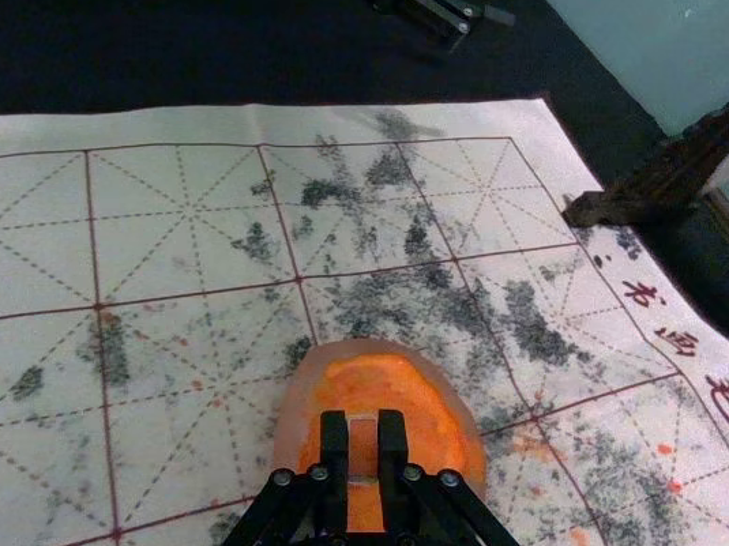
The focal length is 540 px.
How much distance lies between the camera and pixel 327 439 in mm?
147

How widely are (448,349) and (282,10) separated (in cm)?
30.3

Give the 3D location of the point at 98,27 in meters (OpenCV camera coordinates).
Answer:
(-0.180, -0.167, 0.347)

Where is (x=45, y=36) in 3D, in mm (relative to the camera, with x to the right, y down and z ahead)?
(-206, -154, 329)

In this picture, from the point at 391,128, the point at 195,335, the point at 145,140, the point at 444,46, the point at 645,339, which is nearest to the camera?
the point at 195,335

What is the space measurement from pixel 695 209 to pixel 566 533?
26.4 cm

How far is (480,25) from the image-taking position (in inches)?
10.74

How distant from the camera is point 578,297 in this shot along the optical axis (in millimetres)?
332

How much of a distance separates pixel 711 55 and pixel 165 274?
0.444 meters

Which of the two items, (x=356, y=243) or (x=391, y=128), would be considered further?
(x=391, y=128)

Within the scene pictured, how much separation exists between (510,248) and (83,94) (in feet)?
0.915

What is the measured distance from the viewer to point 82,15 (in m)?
0.349

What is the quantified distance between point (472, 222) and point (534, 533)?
0.179 meters

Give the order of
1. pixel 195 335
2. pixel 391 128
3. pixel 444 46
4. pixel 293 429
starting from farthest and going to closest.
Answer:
pixel 391 128 > pixel 444 46 > pixel 195 335 > pixel 293 429

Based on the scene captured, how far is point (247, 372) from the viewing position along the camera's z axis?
24.8 centimetres

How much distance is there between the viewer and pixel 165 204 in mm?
285

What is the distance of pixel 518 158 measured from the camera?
0.395 m

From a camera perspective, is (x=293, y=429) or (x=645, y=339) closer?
(x=293, y=429)

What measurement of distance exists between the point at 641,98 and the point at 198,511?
48.7 centimetres

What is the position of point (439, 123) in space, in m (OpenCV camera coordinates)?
(0.055, -0.110, 0.393)

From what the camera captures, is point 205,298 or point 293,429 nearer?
point 293,429

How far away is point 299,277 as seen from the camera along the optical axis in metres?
0.284

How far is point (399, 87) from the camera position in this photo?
404mm
